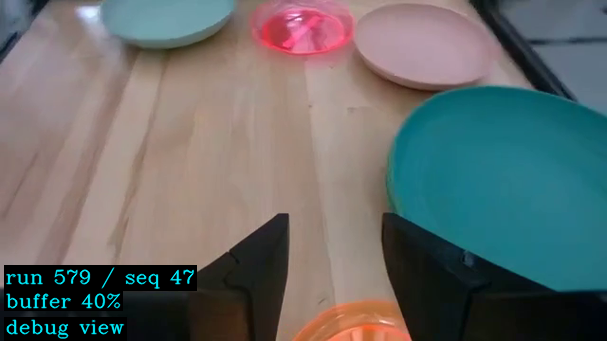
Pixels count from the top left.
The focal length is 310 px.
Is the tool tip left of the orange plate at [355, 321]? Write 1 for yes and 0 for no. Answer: 1
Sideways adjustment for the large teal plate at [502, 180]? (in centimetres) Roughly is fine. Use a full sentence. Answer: With respect to the gripper tips, the lateral displacement of the large teal plate at [502, 180] is 18 centimetres right.
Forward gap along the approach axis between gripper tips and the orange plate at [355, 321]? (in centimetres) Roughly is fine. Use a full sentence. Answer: Depth-wise, along the approach, the orange plate at [355, 321] lies in front of the fingers by 9 centimetres.
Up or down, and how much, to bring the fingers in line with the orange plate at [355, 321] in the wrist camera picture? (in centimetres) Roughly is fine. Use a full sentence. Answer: The gripper's vertical error to the orange plate at [355, 321], expressed in its own frame, is 14 centimetres down.
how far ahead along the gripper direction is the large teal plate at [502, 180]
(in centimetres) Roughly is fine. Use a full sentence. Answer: Counting only the direction the gripper points, the large teal plate at [502, 180] is ahead of the jaw tips by 18 centimetres.
